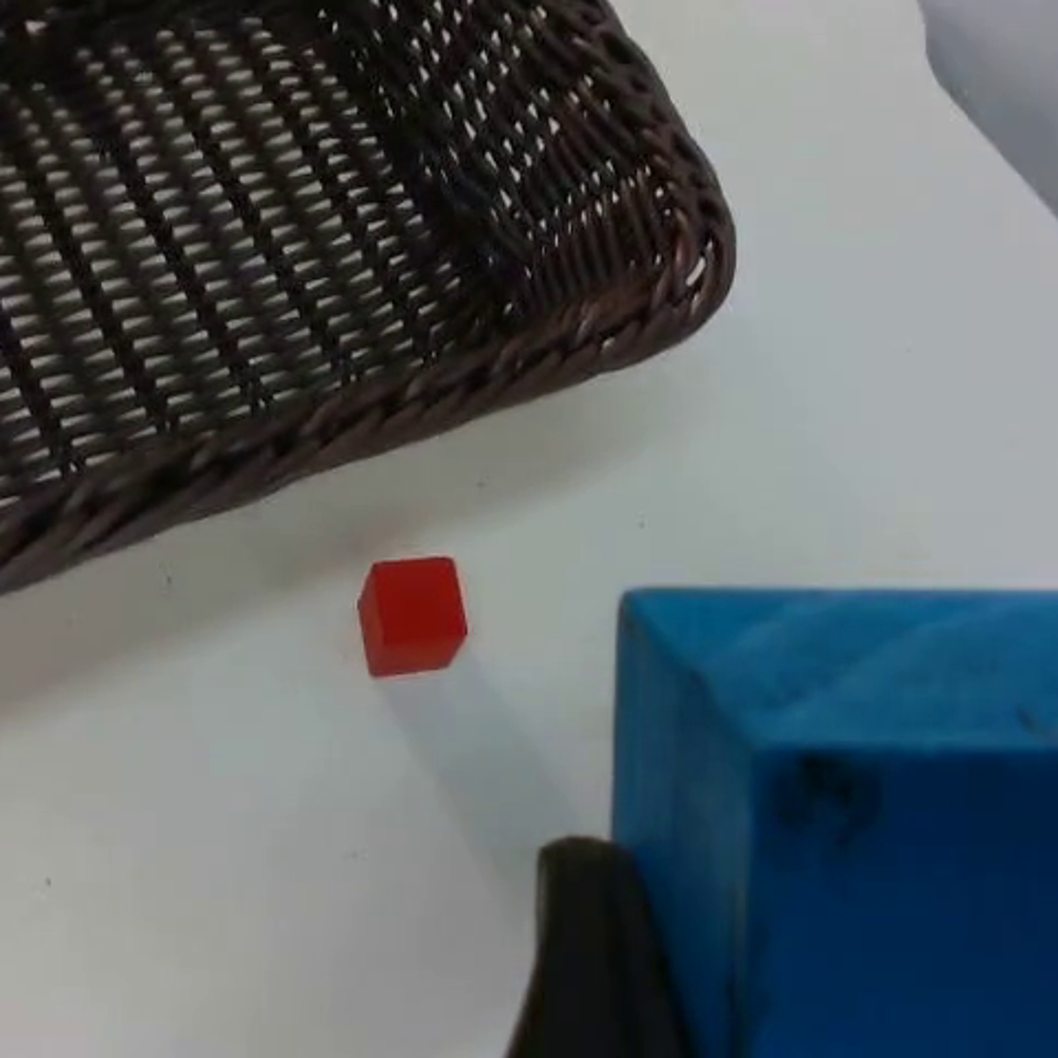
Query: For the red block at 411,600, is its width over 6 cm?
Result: no
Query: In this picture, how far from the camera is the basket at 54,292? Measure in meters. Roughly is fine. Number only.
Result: 0.47
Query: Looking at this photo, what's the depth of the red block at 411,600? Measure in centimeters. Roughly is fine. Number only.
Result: 43
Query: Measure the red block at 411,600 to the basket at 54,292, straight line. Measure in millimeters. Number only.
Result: 170
